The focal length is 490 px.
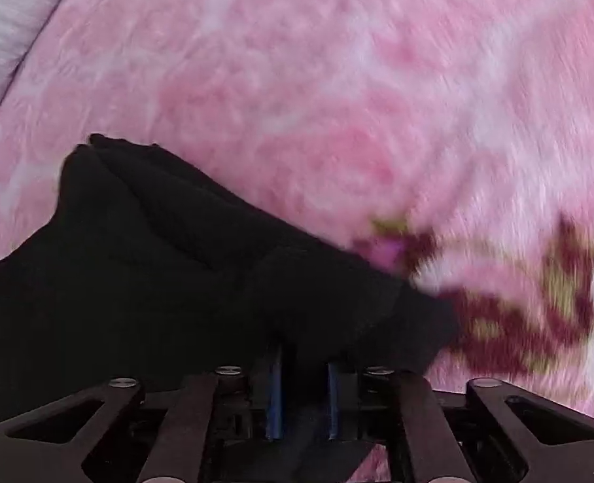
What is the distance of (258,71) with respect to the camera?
0.290 meters

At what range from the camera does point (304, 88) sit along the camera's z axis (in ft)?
0.863

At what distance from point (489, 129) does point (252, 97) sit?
150 mm

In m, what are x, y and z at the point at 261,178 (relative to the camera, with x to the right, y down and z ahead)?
(-0.020, -0.034, 0.267)

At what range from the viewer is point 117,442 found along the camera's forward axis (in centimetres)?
7.3

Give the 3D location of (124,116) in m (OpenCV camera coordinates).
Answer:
(-0.143, -0.102, 0.376)

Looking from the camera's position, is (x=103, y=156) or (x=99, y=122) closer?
(x=103, y=156)

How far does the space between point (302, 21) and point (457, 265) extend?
0.181 metres

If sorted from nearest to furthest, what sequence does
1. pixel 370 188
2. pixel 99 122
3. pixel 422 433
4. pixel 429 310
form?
pixel 422 433 → pixel 429 310 → pixel 370 188 → pixel 99 122

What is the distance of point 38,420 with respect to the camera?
0.073 m

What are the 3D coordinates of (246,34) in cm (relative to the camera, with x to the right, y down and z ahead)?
(-3.5, -14.1, 30.9)

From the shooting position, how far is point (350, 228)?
0.224 metres

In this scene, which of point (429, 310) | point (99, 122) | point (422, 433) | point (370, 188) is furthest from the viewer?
point (99, 122)

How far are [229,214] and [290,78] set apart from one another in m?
0.106

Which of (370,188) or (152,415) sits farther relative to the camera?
(370,188)

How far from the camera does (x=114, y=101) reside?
39.5 cm

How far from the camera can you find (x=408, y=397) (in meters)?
0.085

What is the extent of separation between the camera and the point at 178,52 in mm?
357

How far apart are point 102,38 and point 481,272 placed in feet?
1.493

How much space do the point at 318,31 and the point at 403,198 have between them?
124mm

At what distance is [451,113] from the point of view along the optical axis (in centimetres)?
20.7

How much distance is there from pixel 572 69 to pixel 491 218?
0.251 feet
